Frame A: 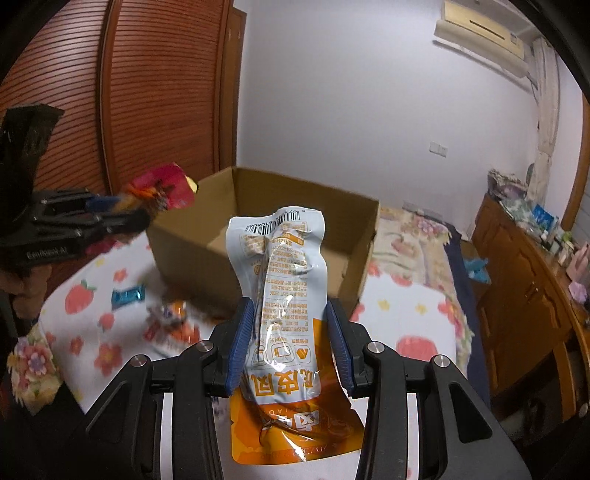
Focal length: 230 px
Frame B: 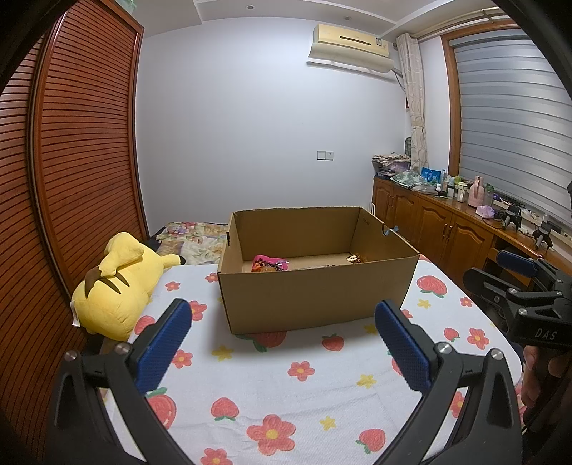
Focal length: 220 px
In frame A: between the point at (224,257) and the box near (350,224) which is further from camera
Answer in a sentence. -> The box near (350,224) is deeper.
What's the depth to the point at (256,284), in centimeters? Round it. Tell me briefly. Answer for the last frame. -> 28 centimetres from the camera.
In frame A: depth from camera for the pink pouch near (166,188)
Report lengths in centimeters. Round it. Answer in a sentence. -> That's 16 centimetres.
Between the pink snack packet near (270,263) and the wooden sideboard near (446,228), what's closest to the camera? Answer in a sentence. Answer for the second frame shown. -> The pink snack packet is in front.
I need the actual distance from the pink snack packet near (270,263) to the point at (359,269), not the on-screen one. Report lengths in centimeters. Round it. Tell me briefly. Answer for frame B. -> Around 22 centimetres.
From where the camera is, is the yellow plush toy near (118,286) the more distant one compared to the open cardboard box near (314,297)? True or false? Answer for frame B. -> True.
